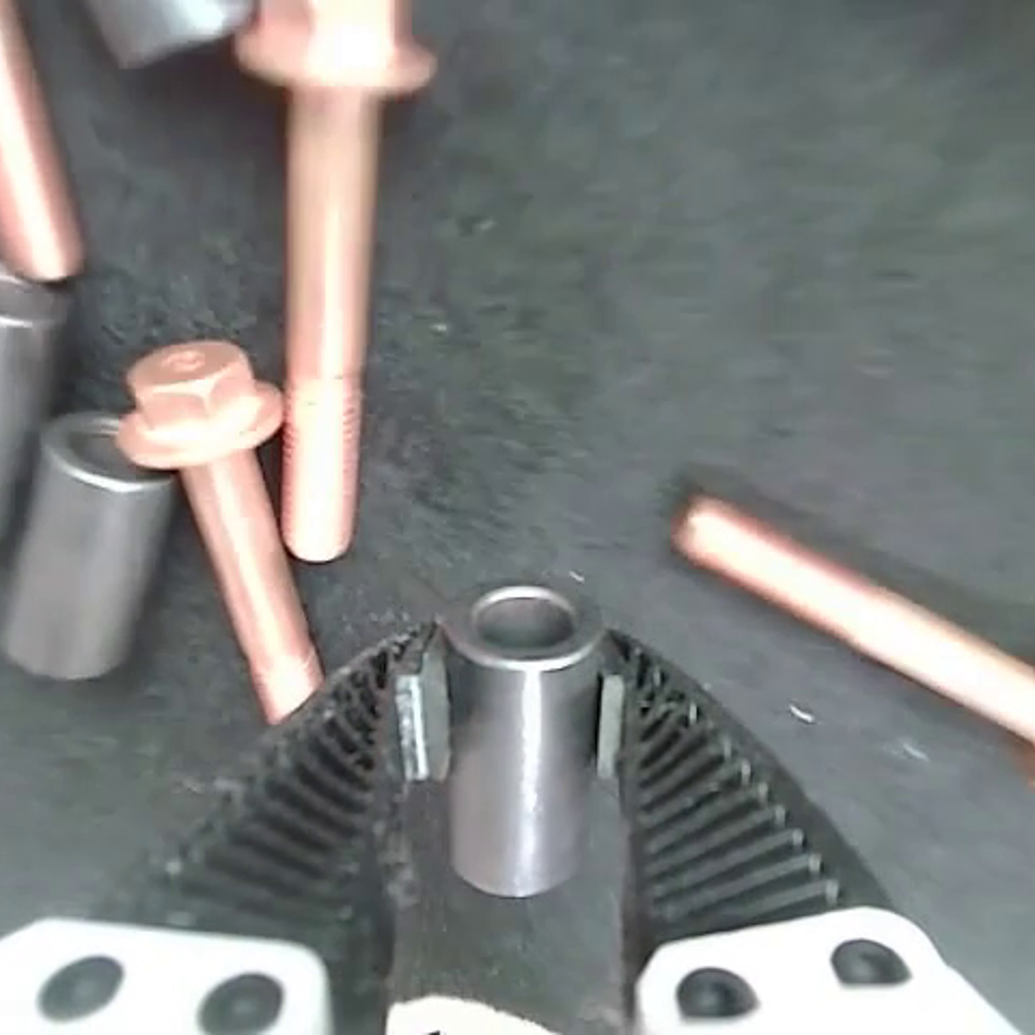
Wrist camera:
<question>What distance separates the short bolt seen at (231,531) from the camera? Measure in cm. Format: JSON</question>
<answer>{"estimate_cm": 14.2}</answer>
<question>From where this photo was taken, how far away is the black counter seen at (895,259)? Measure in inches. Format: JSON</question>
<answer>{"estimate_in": 5.3}</answer>
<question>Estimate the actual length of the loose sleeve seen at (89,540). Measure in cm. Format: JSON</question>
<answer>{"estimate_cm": 4.0}</answer>
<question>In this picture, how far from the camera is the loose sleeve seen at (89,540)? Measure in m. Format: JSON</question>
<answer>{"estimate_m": 0.137}</answer>
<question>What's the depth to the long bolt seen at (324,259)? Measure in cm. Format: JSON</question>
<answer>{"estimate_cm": 12.4}</answer>
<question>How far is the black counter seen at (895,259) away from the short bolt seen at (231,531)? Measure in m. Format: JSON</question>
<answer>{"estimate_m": 0.101}</answer>
